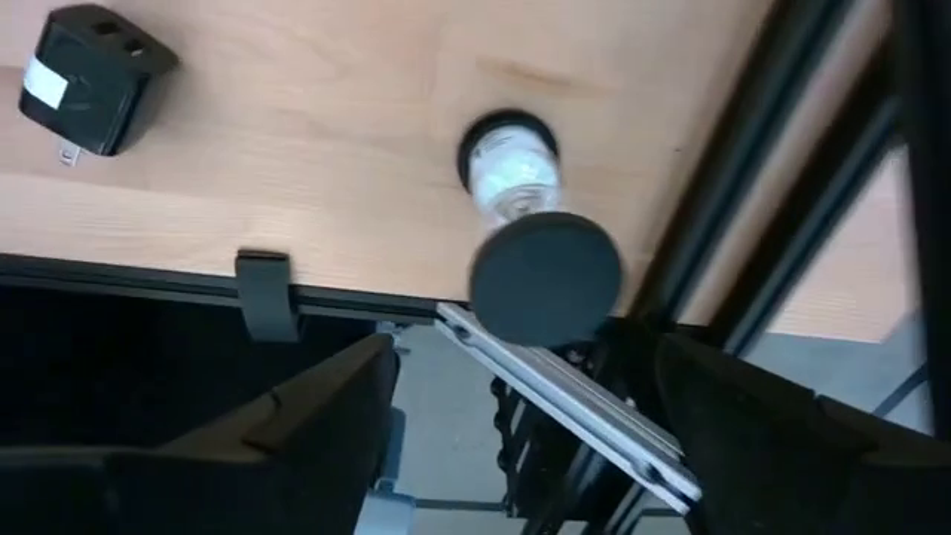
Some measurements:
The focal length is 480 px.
Operator: Along the approach direction, how far is the small hourglass past the fingertips (millimeters)? Answer in a sentence.
Robot: In the pointing direction, the distance still to close between the jaws and the small hourglass is 41 mm.
Operator: Work out how far left or right the small hourglass is from the claw. [millimeters] Answer in a sentence.
Robot: The sideways correction needed to align the end effector with the small hourglass is 7 mm to the right.
Operator: Please say if the black plug adapter is on the left or right of the tool. Answer in a sentence.
Robot: To grasp the black plug adapter, the jaws have to slide left.
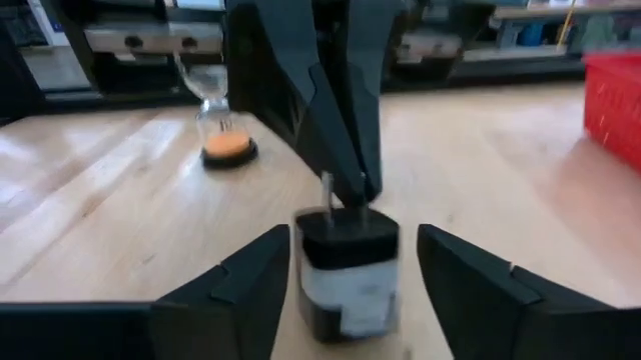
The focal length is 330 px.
Operator: Work out how far left or right the charger plug at [346, 270] is from the claw. [millimeters] Answer in a sentence.
Robot: The sideways correction needed to align the end effector with the charger plug at [346, 270] is 3 mm to the left.
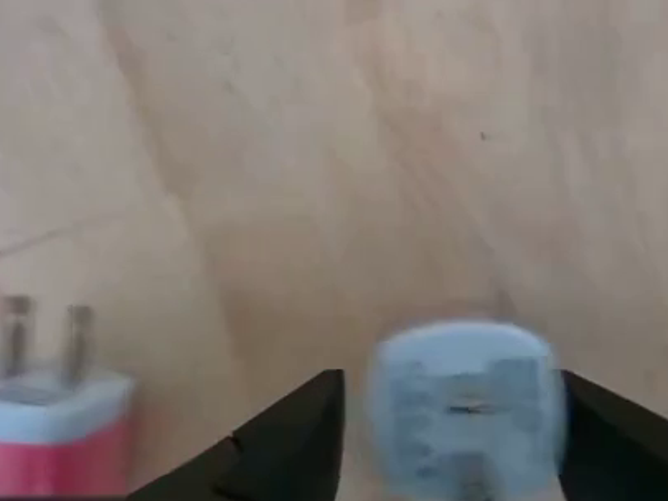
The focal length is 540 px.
Operator: Work out how far left or right the pink plug block at [27, 432] is from the claw. [millimeters] Answer in a sentence.
Robot: The sideways correction needed to align the end effector with the pink plug block at [27, 432] is 75 mm to the left.
